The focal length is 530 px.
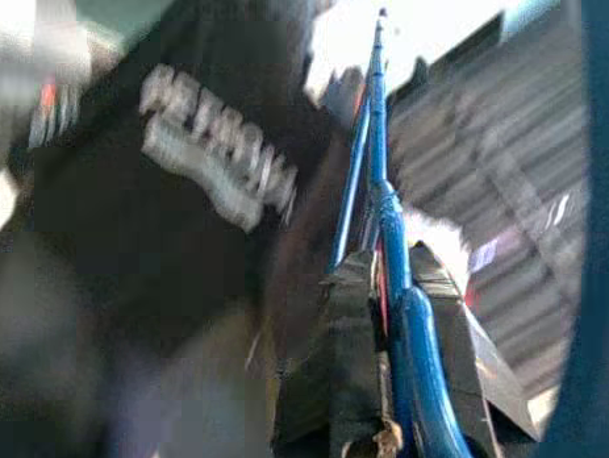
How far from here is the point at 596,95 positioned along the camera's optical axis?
0.054m

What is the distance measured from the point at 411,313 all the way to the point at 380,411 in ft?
0.047

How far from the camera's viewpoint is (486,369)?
68 mm

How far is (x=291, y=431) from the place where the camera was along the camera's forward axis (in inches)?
2.62

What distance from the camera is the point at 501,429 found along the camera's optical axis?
66 millimetres

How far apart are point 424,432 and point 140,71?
0.591 m

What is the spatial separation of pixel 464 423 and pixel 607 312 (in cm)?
2.1

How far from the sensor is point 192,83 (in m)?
0.589

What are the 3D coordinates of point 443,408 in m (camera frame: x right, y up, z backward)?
(0.016, -0.020, -0.061)

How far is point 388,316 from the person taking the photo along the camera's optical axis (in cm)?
7.9

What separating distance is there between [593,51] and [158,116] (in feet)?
1.945

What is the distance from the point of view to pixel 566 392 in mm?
56

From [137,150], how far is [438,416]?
0.607m

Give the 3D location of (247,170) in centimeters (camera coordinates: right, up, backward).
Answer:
(-6.5, 6.9, -62.3)

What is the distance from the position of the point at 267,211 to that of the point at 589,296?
59.2 cm

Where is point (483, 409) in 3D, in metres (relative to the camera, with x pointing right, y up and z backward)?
(0.021, -0.022, -0.063)

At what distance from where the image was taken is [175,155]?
0.618 meters

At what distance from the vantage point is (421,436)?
6.1cm
